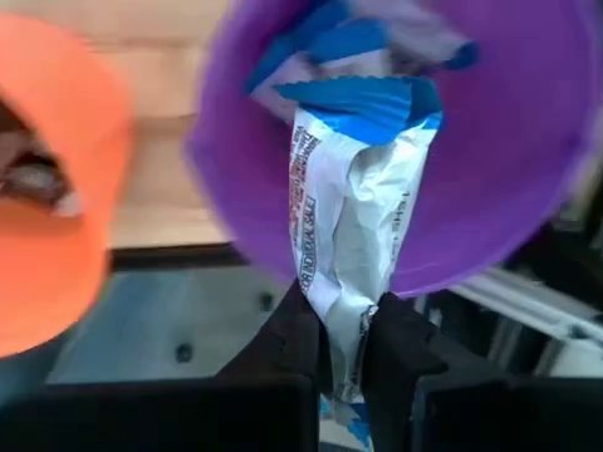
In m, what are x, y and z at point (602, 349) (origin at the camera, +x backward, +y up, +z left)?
(-0.226, -0.070, -0.170)

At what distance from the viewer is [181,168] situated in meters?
0.272

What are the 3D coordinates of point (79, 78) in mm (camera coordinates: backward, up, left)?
(-194, 70, 105)

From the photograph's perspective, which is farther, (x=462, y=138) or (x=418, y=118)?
(x=462, y=138)

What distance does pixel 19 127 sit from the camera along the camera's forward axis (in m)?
0.215

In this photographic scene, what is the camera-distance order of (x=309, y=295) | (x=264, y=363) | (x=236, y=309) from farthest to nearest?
(x=236, y=309) → (x=309, y=295) → (x=264, y=363)

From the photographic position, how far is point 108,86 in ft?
0.752

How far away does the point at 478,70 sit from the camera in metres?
0.205

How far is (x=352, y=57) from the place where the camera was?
19.3 centimetres

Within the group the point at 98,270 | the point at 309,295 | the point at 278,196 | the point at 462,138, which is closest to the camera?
the point at 309,295

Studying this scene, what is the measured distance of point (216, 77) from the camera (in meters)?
0.137

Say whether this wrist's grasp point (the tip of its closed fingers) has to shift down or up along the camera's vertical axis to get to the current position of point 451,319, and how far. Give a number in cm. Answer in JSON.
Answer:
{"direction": "down", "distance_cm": 7.8}

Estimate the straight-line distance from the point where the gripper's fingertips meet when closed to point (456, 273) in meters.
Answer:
0.097

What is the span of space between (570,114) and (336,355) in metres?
0.142

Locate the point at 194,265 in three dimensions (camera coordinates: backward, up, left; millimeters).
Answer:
(-306, -29, 80)

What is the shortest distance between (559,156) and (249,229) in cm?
13.1

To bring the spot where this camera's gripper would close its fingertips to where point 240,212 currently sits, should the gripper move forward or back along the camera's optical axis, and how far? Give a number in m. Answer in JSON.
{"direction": "forward", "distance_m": 0.058}

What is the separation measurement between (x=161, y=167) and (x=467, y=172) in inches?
7.40

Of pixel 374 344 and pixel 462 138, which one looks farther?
pixel 462 138

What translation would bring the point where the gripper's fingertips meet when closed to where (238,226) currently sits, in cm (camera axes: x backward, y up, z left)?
(-5.5, 1.8, 3.7)

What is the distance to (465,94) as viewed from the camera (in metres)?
0.215

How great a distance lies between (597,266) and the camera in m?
0.244

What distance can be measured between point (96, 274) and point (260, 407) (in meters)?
0.159

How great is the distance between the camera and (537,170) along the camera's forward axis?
0.176 m

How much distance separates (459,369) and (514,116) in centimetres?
16.2
